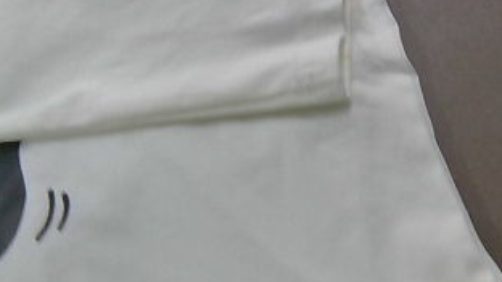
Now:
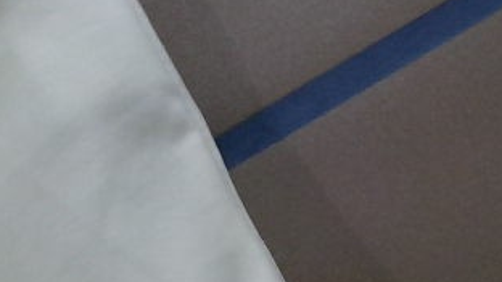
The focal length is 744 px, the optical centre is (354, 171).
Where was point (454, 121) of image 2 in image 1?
out of view
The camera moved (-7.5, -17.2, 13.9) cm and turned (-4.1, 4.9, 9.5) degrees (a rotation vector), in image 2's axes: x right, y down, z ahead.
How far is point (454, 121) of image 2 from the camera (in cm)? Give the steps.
Same point in image 1: out of view, so can't triangulate
Estimated depth ≈ 19.7 cm
